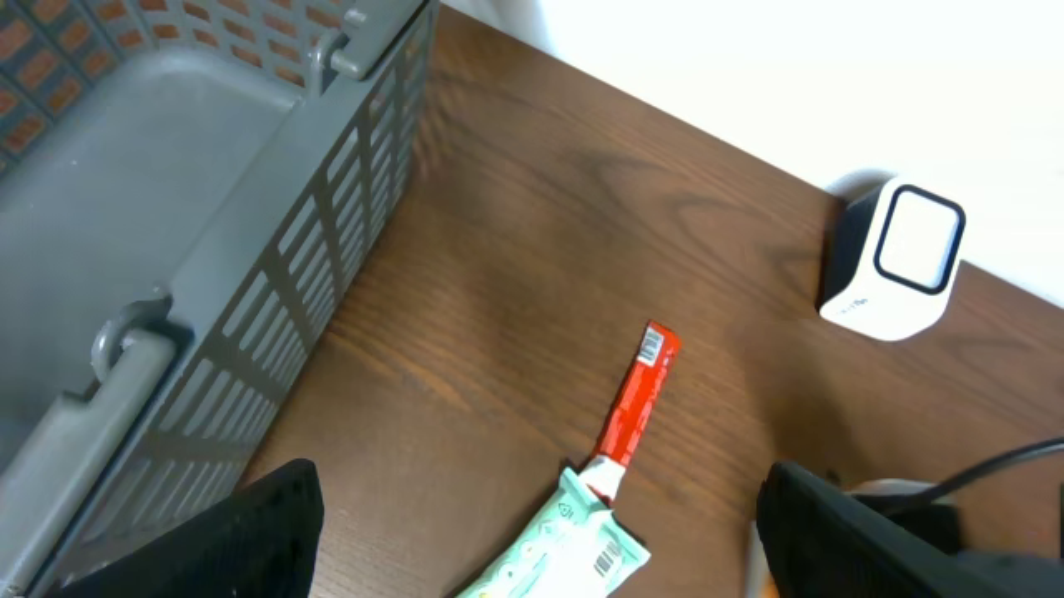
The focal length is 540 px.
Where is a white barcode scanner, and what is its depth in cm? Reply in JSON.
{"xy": [900, 230], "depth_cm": 45.6}
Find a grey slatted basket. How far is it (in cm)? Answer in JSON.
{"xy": [205, 180], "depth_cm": 40.7}
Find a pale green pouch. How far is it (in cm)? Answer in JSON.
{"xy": [574, 555], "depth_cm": 36.8}
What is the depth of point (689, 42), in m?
0.474
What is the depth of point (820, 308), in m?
0.500
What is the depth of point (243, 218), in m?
0.144
